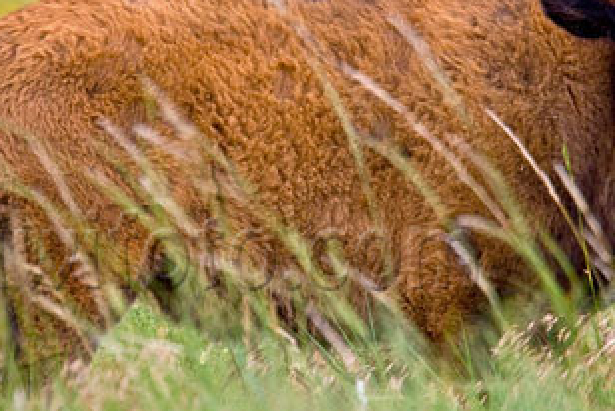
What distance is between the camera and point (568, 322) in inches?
392

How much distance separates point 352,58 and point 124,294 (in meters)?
1.25

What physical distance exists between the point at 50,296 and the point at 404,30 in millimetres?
1676

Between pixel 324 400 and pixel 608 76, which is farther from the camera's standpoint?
pixel 608 76

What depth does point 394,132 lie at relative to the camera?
34.2 ft

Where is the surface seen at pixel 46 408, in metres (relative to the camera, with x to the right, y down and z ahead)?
(-0.74, 0.58, 8.94)

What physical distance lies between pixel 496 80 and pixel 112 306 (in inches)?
67.3

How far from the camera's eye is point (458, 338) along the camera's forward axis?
406 inches

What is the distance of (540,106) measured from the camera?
34.7 feet

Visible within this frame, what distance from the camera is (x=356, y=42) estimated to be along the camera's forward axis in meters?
10.6

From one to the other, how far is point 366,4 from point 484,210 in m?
0.99

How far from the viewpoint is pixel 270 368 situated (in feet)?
30.5

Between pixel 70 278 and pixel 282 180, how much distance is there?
908mm

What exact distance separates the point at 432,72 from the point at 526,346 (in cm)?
110

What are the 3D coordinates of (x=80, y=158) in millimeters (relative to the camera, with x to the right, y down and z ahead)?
(-698, -145, 9629)

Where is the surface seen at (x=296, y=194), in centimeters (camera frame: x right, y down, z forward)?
(-4, -4, 1020)

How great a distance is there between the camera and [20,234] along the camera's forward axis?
948 centimetres

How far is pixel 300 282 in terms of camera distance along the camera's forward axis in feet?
33.6

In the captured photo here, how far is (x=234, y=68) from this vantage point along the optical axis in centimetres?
1015
